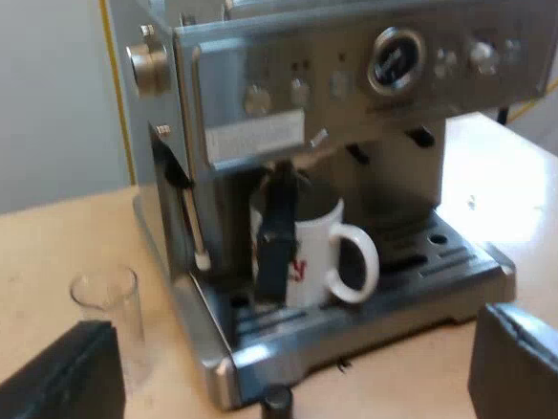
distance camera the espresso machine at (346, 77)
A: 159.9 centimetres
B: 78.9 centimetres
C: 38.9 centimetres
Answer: C
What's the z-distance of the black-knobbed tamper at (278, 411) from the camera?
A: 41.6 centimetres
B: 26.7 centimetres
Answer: A
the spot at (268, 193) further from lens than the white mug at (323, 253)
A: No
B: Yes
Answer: A
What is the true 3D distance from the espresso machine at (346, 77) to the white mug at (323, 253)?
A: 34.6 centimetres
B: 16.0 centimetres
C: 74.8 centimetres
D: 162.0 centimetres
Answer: B
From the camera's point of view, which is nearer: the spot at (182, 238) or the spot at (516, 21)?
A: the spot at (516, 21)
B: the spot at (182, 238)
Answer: A
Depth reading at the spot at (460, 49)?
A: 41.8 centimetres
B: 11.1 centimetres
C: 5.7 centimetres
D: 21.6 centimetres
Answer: A
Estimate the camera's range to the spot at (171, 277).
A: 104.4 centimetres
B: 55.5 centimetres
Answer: B
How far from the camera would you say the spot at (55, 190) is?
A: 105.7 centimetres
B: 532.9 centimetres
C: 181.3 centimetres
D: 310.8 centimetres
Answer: A
